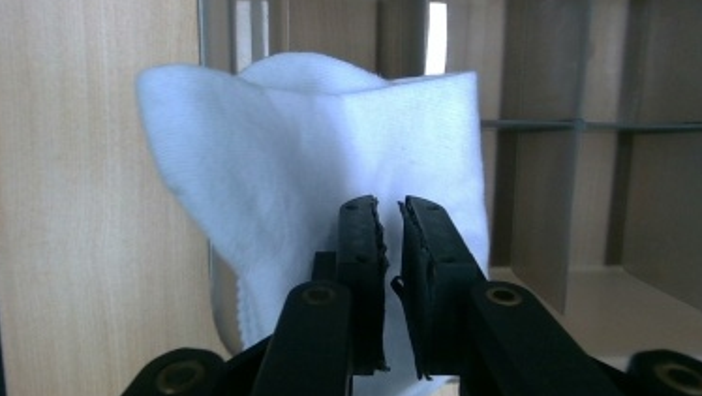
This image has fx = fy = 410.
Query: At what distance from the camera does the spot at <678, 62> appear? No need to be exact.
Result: 17 cm
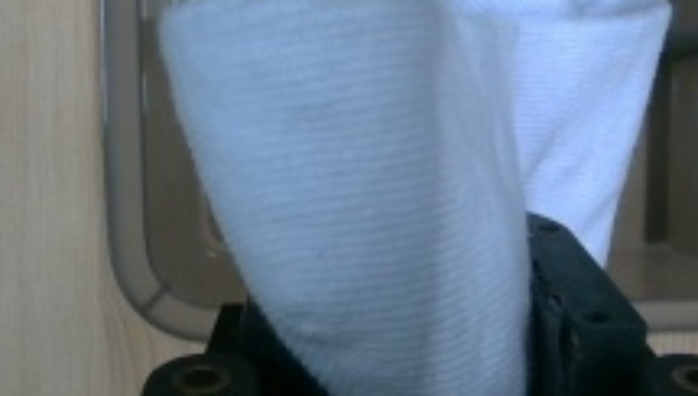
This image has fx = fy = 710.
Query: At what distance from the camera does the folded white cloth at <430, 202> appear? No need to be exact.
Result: 7 cm
